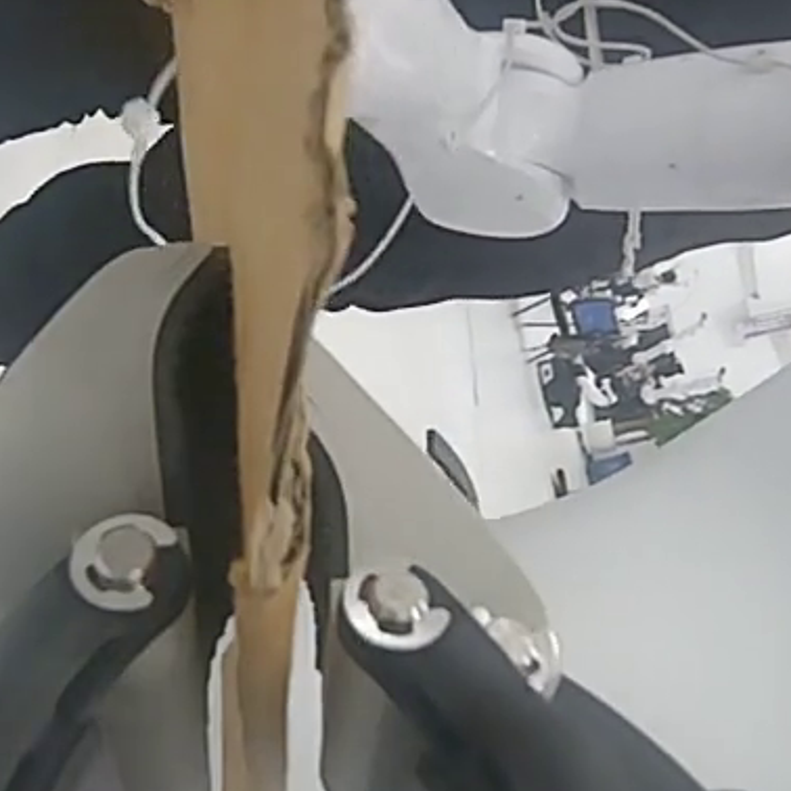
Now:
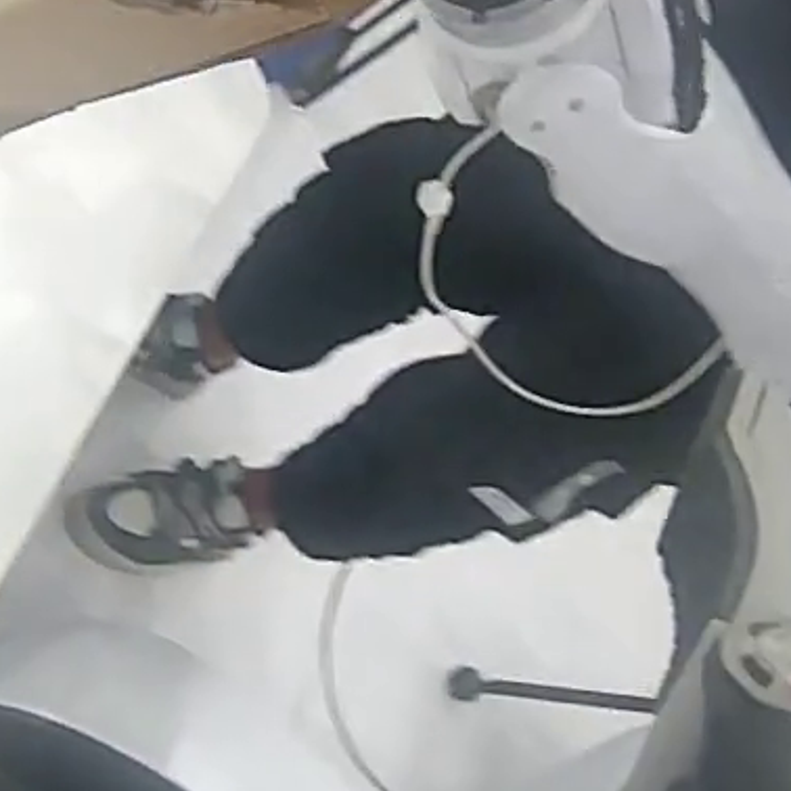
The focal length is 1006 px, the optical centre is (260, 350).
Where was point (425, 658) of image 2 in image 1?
hidden
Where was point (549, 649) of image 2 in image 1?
hidden
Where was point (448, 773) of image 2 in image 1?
hidden
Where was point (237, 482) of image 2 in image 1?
out of view
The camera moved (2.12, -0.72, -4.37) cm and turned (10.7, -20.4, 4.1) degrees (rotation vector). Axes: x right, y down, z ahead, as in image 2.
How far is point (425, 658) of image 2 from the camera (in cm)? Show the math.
Match in image 1: hidden, so can't triangulate
Estimated depth ≈ 176.1 cm
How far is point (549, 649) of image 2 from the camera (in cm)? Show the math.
Match in image 1: hidden, so can't triangulate
Estimated depth ≈ 205.9 cm
